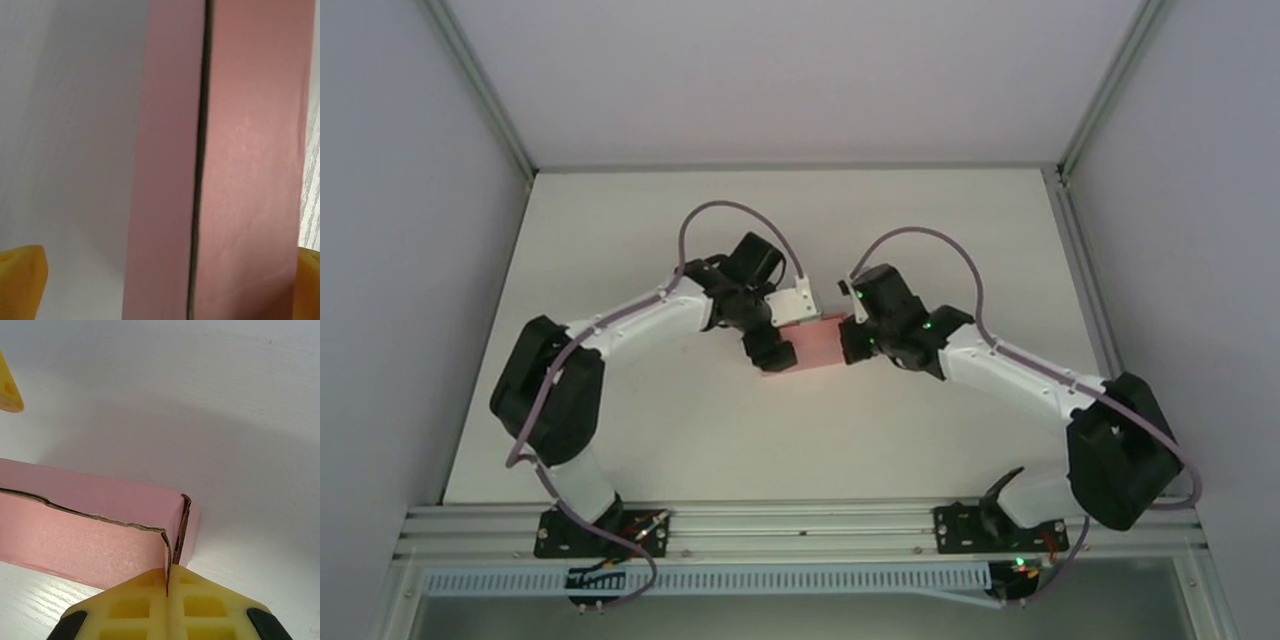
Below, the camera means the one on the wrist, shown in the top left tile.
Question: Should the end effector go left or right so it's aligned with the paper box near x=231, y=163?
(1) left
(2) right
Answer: (2) right

